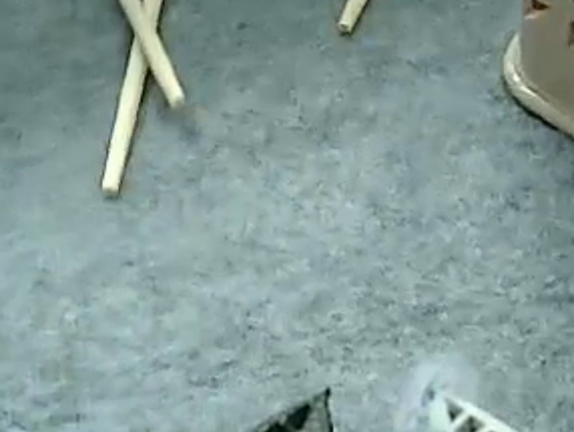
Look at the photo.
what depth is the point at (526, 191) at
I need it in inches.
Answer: Maybe 9.4 inches.
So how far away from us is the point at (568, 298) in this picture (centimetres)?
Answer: The depth is 22.0 centimetres.
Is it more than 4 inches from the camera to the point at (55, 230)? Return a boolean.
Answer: True
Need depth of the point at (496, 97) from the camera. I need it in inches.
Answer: That's 10.2 inches.
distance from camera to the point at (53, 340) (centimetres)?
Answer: It's roughly 23.9 centimetres from the lens.
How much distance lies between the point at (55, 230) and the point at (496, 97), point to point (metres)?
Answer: About 0.129 metres, straight-line.
